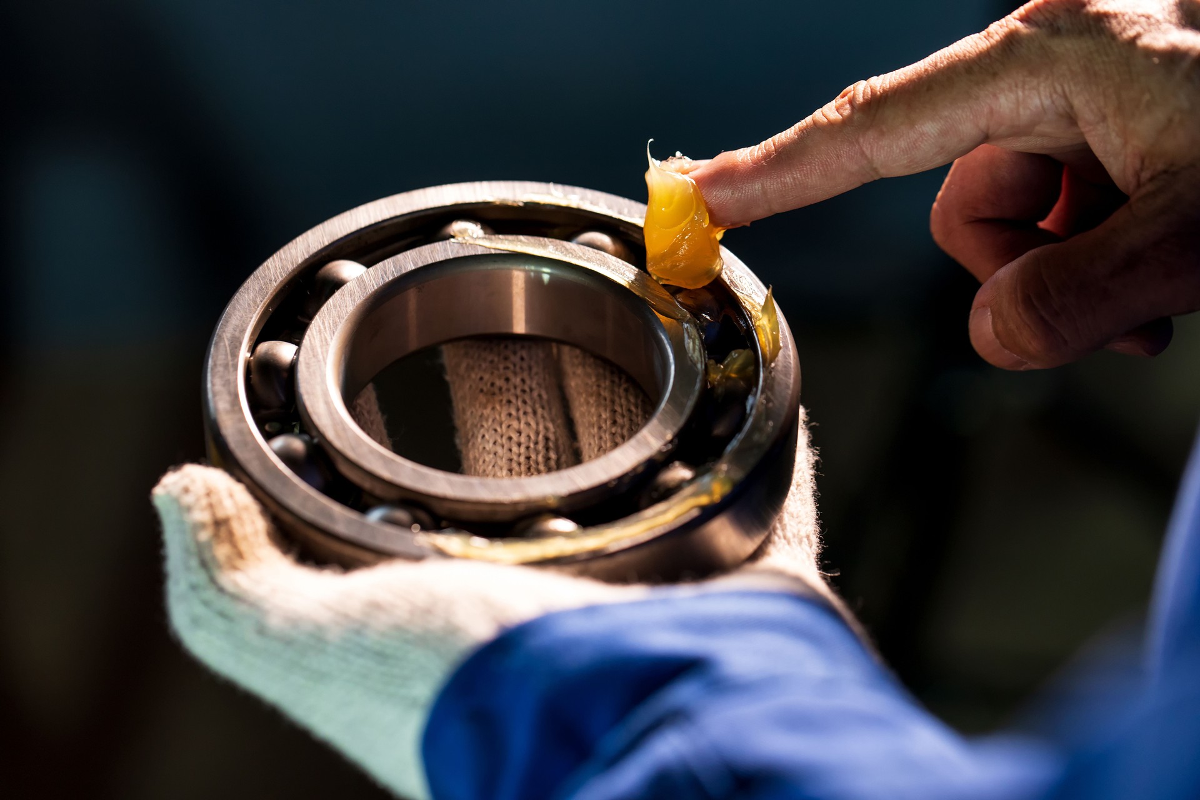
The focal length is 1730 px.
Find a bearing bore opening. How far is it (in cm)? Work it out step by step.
Pixel: (504, 365)
Endpoints: (345, 372), (670, 360)
Apparent span = sqrt((670 - 345)^2 + (372 - 360)^2) = 325 px
Physical span: about 7.6 cm
Distance = focal length * physical span / apparent span = 1730 * 7.6 / 325 = 40.5 cm
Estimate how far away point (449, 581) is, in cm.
30.1
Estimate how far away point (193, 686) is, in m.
0.535
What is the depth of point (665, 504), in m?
0.327
